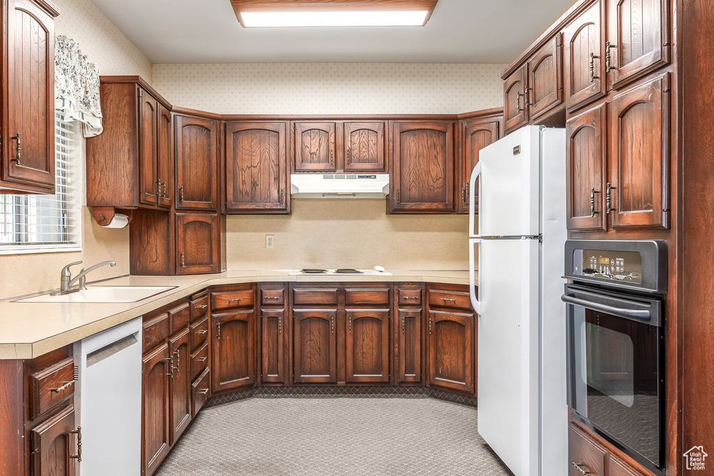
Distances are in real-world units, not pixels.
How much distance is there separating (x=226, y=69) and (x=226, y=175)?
3.54 ft

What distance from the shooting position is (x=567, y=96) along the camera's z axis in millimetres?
1907

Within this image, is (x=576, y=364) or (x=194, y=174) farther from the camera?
(x=194, y=174)

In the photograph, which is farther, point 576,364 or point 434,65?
point 434,65

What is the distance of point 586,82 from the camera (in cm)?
176

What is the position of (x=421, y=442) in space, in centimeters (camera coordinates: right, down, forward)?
(40, 127, 260)

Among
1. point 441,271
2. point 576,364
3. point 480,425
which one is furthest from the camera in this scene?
point 441,271

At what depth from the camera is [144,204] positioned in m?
2.81

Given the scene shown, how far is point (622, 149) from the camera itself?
5.01 feet

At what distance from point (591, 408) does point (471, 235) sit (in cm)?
118

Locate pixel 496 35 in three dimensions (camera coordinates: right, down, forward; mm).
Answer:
(1126, -1637, 3385)

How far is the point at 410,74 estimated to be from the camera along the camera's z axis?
12.8ft

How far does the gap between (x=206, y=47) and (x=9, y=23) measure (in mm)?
2171

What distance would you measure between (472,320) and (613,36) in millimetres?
2083

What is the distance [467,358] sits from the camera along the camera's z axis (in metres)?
3.17

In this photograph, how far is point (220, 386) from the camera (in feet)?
10.3

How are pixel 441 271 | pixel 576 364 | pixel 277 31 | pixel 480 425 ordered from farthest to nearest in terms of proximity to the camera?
pixel 441 271 → pixel 277 31 → pixel 480 425 → pixel 576 364

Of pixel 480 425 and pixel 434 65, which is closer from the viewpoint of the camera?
pixel 480 425

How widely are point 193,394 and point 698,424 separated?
8.51 feet

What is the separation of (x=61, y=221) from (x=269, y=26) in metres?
1.87

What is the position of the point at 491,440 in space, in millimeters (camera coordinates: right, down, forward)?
(757, 1138, 2346)

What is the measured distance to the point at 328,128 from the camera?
3.59m

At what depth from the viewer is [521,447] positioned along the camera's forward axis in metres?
1.99
